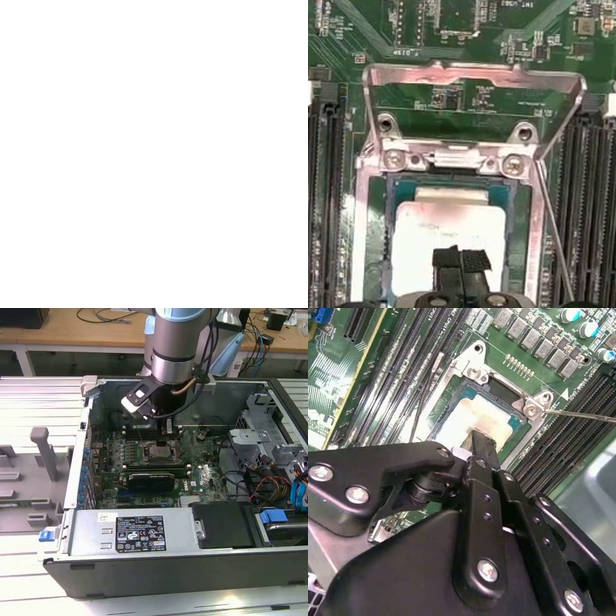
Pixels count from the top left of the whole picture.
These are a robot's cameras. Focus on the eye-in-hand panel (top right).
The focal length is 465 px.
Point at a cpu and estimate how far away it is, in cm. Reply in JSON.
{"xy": [446, 217], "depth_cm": 18.1}
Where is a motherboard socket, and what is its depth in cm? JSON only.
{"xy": [374, 232], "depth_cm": 18.6}
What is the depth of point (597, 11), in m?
0.186
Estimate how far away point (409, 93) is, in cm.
18.6
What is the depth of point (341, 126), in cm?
18.5
